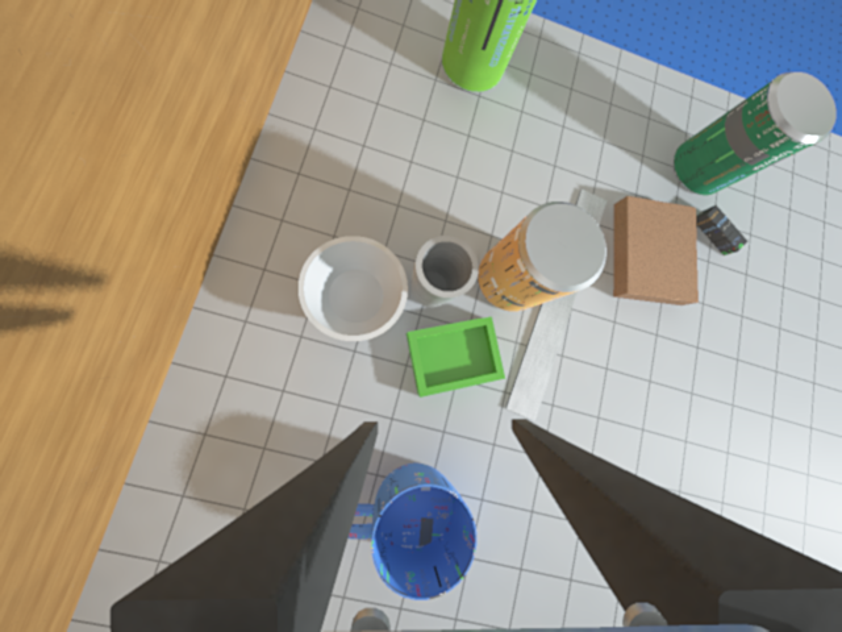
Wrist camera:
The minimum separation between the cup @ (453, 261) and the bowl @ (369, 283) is 0.6 cm.
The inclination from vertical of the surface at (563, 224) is 90 degrees.
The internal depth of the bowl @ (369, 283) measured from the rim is 3.9 cm.
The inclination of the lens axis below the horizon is 79 degrees.
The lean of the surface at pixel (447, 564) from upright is 1 degree.
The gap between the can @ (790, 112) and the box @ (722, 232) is 1.8 cm.
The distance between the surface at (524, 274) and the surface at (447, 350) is 11.5 cm.
